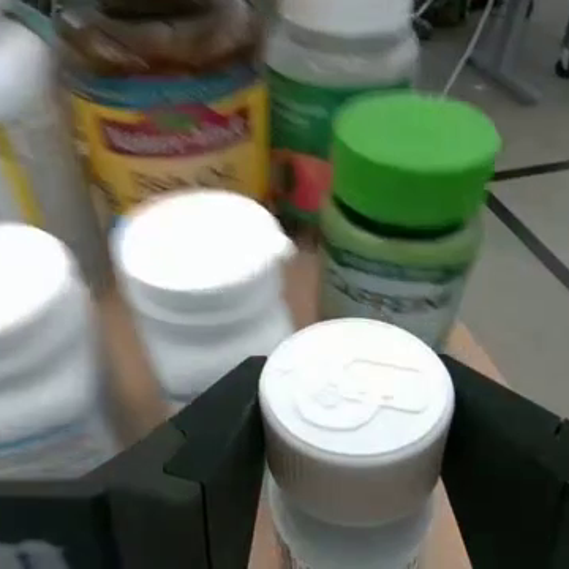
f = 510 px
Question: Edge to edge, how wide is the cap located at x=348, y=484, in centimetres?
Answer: About 3.0 centimetres

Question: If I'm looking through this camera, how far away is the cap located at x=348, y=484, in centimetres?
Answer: About 8.0 centimetres

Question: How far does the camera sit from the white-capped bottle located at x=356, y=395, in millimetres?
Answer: About 85 millimetres

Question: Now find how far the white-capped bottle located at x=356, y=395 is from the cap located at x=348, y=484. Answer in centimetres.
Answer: About 1.4 centimetres

